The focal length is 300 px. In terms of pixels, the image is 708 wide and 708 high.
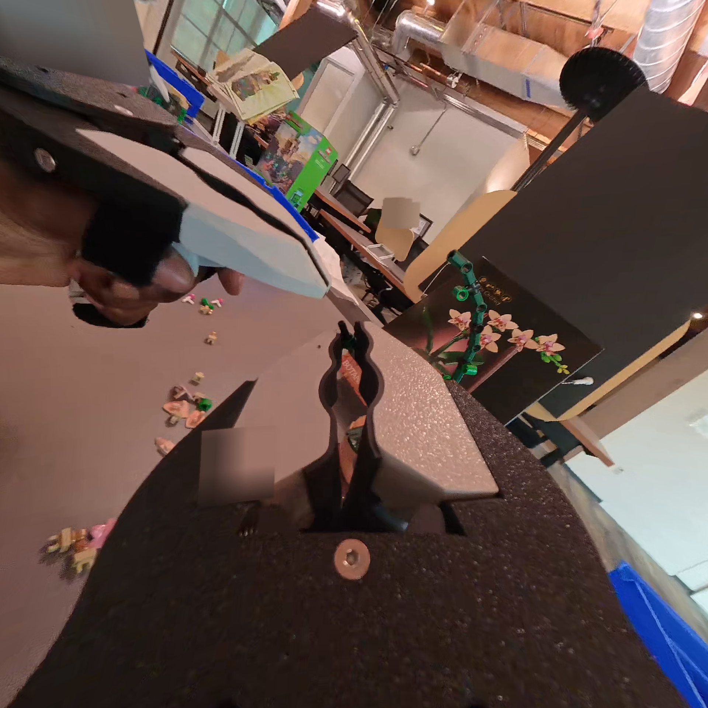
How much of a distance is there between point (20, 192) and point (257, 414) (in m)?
0.120

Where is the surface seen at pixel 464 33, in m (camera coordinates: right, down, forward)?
(1.125, -3.255, 3.016)

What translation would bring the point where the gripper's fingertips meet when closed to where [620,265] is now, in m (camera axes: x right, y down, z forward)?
(0.354, -0.107, 0.251)

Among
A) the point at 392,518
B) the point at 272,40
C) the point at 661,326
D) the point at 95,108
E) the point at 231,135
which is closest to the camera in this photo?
the point at 95,108

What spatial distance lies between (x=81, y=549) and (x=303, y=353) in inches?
6.21

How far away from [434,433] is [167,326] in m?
0.312

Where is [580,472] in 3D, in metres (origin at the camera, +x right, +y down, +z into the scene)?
(2.904, 1.517, 3.801)

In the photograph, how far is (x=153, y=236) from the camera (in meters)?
0.109

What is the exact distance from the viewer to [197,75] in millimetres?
3371

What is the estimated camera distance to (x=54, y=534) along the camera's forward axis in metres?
0.148

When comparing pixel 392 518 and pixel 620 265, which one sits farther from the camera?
pixel 620 265

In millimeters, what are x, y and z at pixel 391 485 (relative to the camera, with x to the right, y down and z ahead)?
(9, 31, 69)

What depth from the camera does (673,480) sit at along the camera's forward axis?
3.315 m

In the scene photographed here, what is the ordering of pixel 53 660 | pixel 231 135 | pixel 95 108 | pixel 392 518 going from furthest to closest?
1. pixel 231 135
2. pixel 392 518
3. pixel 95 108
4. pixel 53 660

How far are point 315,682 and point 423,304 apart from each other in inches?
15.54

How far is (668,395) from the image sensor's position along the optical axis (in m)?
3.351

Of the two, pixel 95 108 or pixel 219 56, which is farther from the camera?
pixel 219 56

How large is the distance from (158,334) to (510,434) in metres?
0.312

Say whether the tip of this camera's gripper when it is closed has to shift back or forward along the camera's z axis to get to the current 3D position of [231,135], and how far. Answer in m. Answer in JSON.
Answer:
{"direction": "forward", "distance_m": 1.078}

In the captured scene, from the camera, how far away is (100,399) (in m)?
0.208

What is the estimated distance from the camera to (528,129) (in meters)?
3.937

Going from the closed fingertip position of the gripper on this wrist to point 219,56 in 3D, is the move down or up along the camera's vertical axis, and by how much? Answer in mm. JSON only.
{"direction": "up", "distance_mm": 3436}

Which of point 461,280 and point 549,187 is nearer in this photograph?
point 461,280

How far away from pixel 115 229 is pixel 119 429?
153mm

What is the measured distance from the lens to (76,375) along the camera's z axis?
21.0cm

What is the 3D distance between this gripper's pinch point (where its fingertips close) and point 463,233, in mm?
439

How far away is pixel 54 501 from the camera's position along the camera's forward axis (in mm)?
156
